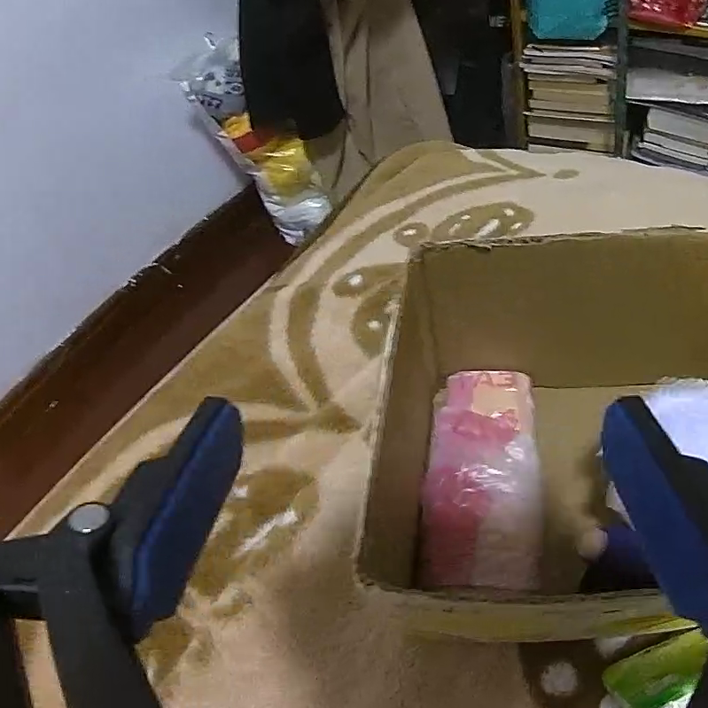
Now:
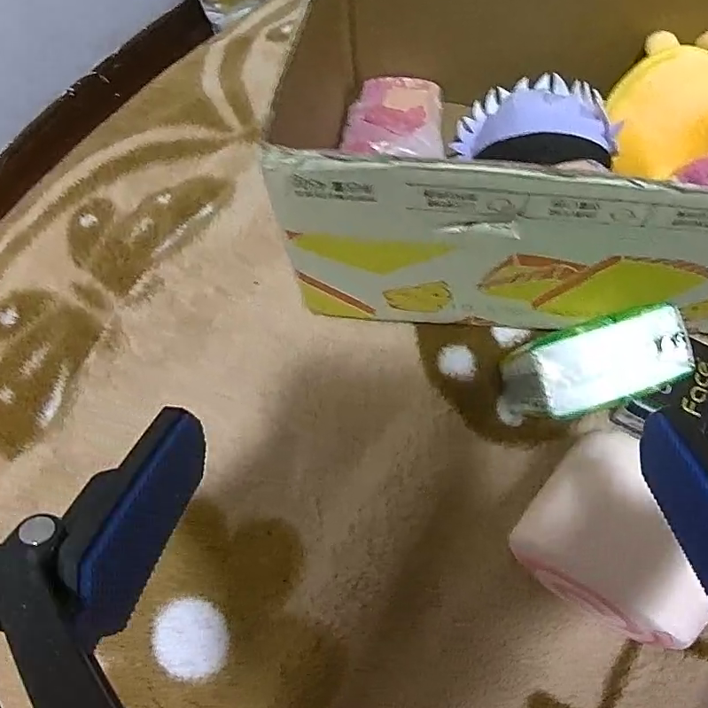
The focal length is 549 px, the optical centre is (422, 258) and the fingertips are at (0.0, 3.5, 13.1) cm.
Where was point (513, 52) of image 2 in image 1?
[605, 331]
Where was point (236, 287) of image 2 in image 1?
[329, 609]
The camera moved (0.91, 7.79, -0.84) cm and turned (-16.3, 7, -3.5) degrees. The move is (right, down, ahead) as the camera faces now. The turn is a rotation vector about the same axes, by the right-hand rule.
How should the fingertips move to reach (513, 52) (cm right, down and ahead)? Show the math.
Same point in image 1: (605, 331)
Lens distortion: too large to triangulate
Estimated depth ≈ 27.3 cm
Right of the camera ≈ 4.8 cm
Down from the camera ≈ -10.9 cm
Offset = (right, down, depth) − fingertips = (4.8, -10.9, 27.3) − (0.0, 3.5, 13.1) = (4.8, -14.4, 14.2) cm
If I closed now, would that point be between the fingertips? no
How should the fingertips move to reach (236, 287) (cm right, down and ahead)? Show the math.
Same point in image 1: (329, 609)
Lens distortion: too large to triangulate
Estimated depth ≈ 24.4 cm
Right of the camera ≈ -8.7 cm
Down from the camera ≈ 1.3 cm
Offset = (right, down, depth) − fingertips = (-8.7, 1.3, 24.4) − (0.0, 3.5, 13.1) = (-8.7, -2.2, 11.3) cm
If I closed now, would that point be between the fingertips? no
